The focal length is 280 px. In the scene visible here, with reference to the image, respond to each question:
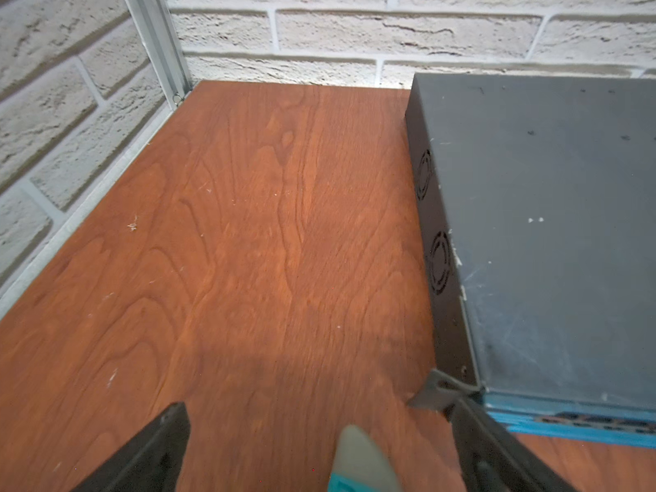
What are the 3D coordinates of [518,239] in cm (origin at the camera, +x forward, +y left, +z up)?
(16.0, -10.8, 0.3)

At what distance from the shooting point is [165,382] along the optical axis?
0.518 feet

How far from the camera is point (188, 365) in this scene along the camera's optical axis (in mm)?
163

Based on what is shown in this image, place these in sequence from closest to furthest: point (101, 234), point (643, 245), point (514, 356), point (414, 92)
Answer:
point (514, 356) < point (643, 245) < point (101, 234) < point (414, 92)

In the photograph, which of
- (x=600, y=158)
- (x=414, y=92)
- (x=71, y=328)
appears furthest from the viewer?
(x=414, y=92)

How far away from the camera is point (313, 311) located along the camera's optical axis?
0.183 meters

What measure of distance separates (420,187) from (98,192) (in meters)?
0.356

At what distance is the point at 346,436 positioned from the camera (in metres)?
0.132

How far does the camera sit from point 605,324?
0.130 meters

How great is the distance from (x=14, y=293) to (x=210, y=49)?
359mm

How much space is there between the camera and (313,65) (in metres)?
0.394

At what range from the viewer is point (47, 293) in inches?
7.68

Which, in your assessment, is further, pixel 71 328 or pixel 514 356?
pixel 71 328

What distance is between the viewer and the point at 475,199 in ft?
0.588

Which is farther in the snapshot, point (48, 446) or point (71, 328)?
point (71, 328)

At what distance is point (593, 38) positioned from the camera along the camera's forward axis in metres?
0.331

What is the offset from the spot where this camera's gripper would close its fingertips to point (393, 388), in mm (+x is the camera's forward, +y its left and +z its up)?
(60, -38, -22)

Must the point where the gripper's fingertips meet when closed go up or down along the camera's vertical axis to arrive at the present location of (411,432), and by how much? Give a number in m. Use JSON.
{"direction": "down", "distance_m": 0.037}

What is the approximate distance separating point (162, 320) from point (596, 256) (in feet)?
0.856

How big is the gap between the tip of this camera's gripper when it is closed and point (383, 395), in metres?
0.071

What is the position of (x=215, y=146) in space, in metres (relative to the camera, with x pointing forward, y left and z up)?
(0.299, 0.122, 0.099)

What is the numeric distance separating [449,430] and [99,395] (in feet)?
0.641

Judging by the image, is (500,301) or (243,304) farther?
(243,304)

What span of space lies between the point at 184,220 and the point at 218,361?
125mm

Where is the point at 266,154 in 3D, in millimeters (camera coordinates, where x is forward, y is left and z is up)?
(289, 64, 88)

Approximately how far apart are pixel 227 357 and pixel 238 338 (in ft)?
0.039

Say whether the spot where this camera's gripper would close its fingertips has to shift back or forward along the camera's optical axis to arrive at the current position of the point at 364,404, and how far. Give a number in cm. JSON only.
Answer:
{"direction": "forward", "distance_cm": 5.5}
